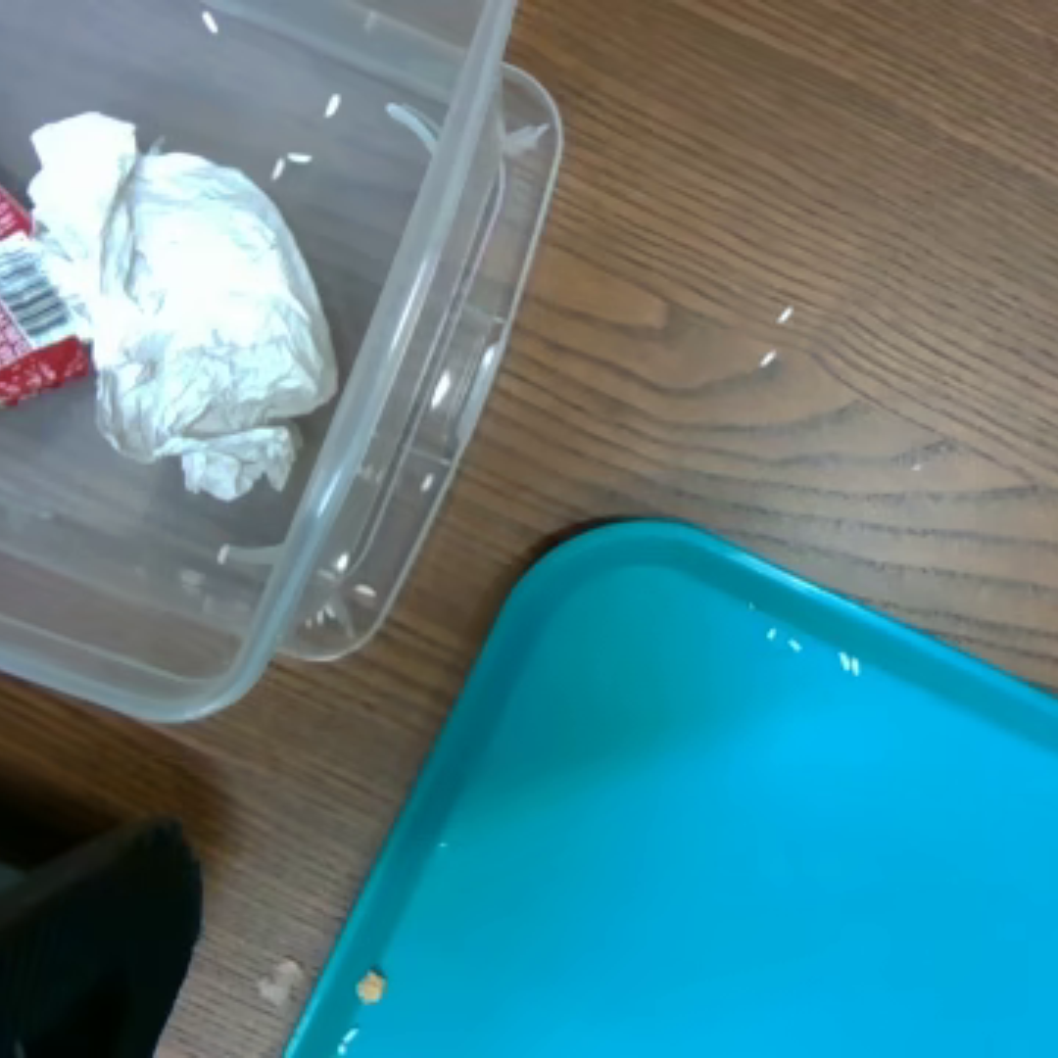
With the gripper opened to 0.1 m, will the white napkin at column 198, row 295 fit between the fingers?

yes

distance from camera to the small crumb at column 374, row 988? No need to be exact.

roughly 0.30 m

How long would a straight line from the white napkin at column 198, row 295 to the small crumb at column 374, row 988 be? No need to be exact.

roughly 0.22 m

